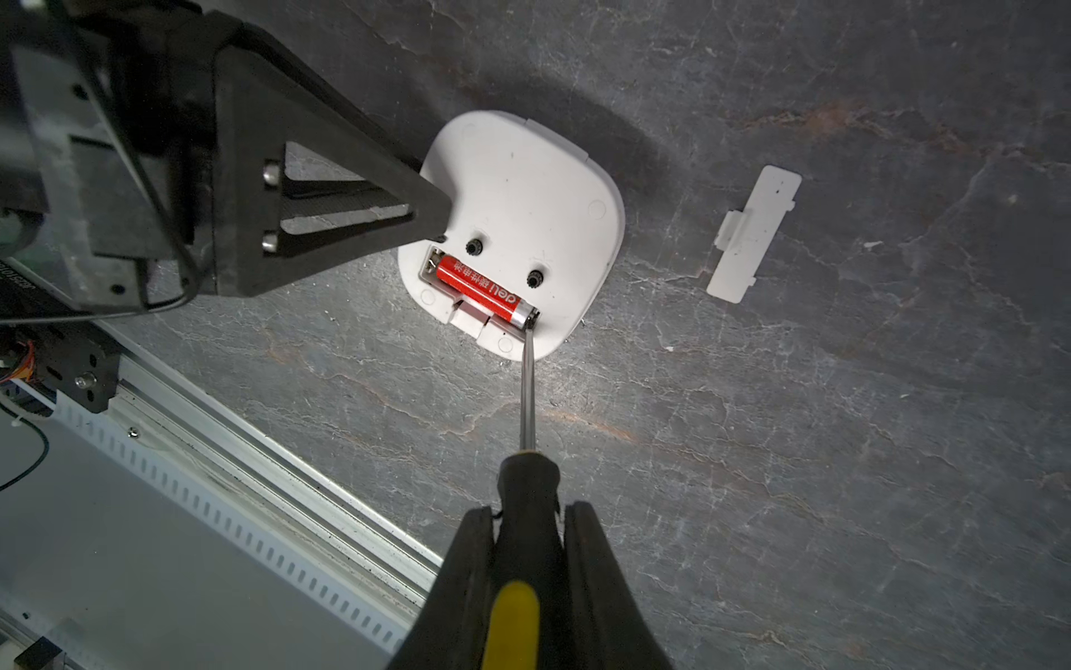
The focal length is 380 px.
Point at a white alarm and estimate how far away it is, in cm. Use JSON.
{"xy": [521, 191], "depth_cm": 15.8}
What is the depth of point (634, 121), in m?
0.174
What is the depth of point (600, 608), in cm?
5.4
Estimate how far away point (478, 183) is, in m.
0.161
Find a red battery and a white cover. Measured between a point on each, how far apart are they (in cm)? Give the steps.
Red battery: pixel (485, 290), depth ≈ 17.9 cm
White cover: pixel (753, 231), depth ≈ 17.6 cm
Gap across the image ≈ 12.9 cm
Depth gap = 17.9 - 17.6 = 0.3 cm
Straight-line distance = √(gap across the image² + depth gap²) = √(12.9² + 0.3²) = 12.9 cm
